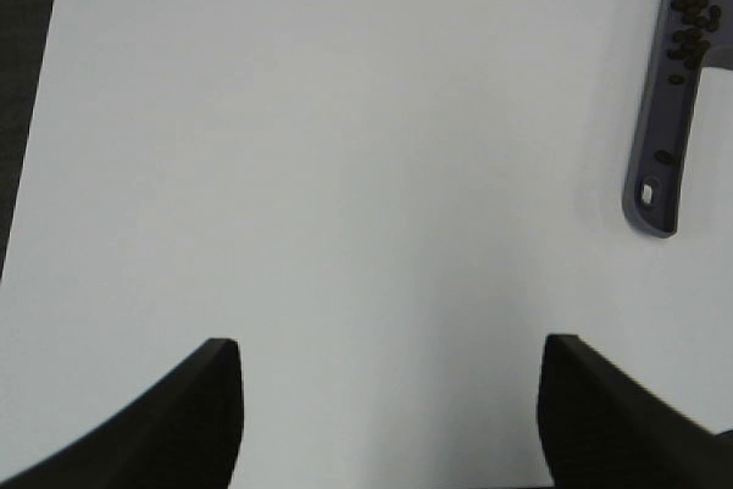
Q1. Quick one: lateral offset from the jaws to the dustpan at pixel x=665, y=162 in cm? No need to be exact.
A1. 18 to the right

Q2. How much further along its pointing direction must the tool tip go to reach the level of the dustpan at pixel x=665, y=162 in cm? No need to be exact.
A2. 27

